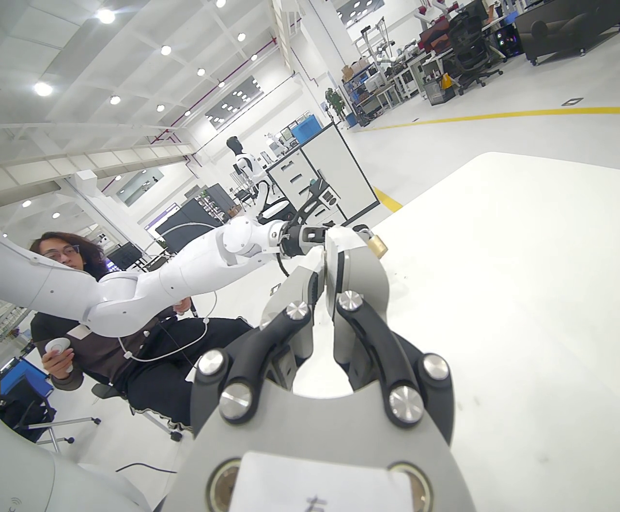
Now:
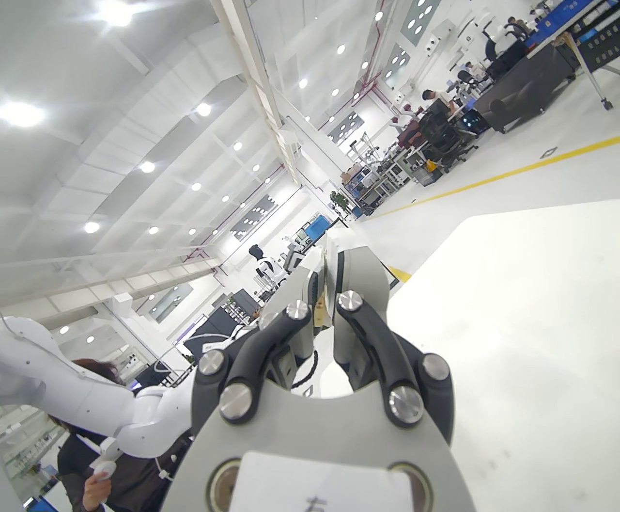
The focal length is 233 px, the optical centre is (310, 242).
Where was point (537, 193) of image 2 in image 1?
[543, 143]
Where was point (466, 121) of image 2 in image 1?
[499, 37]
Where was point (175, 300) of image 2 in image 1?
[144, 185]
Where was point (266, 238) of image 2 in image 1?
[246, 131]
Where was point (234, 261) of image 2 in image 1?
[209, 152]
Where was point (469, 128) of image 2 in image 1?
[500, 47]
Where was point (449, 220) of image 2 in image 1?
[446, 150]
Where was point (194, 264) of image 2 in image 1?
[164, 148]
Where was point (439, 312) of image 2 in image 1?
[427, 248]
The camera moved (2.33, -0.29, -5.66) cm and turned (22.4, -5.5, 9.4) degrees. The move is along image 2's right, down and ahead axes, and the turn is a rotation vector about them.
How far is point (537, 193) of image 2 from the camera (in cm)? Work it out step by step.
Match in image 1: (543, 143)
Lens distortion: too large to triangulate
Depth by eye ≈ 159.5 cm
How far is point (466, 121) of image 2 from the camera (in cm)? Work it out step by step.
Match in image 1: (499, 37)
Lens distortion: too large to triangulate
Depth by eye ≈ 408.9 cm
